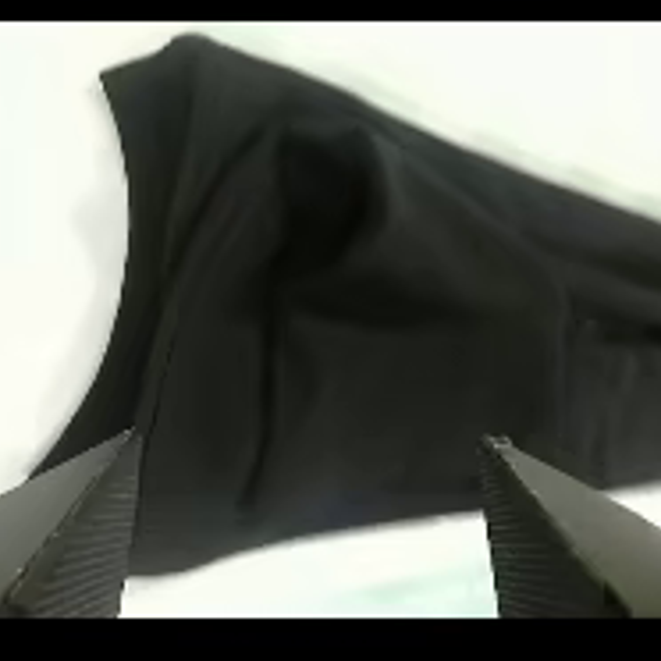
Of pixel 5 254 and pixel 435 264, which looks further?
pixel 435 264

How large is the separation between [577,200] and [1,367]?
30.4 centimetres

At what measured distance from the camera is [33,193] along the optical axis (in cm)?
26.5

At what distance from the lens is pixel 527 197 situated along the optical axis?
1.381 ft

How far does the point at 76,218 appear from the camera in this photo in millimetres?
277

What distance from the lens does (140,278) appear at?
0.972 ft

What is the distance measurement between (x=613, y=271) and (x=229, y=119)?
0.845 feet

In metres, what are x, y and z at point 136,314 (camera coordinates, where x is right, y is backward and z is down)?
(-0.068, -0.299, -0.006)

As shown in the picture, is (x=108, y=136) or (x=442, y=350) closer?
(x=108, y=136)

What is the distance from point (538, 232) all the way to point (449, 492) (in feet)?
0.450

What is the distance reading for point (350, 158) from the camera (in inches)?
12.93

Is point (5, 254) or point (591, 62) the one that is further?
point (591, 62)

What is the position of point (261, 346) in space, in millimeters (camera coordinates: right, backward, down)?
(-27, -339, 6)

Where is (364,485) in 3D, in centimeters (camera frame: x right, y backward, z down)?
(1.5, -38.9, 7.0)

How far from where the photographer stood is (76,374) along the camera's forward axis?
0.948ft

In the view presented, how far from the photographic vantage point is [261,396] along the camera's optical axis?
34.2 cm

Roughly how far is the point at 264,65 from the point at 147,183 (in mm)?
62

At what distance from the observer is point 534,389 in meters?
0.453

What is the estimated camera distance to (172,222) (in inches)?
11.69

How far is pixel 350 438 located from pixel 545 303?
130 mm

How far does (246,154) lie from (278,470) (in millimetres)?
129
